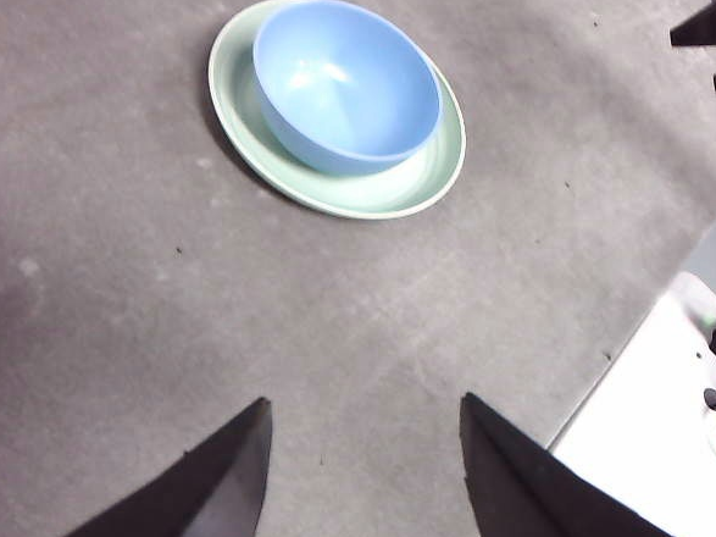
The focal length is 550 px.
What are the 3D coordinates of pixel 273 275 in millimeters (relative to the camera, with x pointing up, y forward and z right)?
(-4, 362, -55)

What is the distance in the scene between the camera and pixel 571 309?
44.5 centimetres

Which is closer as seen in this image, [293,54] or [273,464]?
[273,464]

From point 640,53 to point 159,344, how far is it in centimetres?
63.7

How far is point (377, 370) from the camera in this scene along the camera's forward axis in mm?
360

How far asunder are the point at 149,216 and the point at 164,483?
28.7 centimetres

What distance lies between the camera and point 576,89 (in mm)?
578

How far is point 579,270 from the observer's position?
0.468 metres

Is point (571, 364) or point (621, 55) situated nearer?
point (571, 364)

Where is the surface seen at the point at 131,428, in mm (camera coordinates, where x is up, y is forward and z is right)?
(-85, 294, -119)

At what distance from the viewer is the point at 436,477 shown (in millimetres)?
344

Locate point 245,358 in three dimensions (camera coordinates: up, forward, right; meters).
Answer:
(-0.054, 0.332, -0.067)

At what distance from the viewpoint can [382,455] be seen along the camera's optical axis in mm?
337

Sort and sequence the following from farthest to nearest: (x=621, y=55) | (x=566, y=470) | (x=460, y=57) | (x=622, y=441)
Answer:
1. (x=621, y=55)
2. (x=460, y=57)
3. (x=622, y=441)
4. (x=566, y=470)

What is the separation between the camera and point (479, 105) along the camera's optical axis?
513 millimetres

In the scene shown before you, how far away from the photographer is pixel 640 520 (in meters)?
0.073

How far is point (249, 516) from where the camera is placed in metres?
0.105

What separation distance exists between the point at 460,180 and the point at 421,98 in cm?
7.6

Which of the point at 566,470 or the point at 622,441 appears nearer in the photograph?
the point at 566,470

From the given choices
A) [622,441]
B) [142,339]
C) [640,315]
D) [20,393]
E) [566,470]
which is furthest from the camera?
[640,315]

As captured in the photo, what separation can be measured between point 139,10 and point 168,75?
2.38 inches

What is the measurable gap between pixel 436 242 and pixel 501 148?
0.440ft

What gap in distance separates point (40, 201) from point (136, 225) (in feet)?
0.172
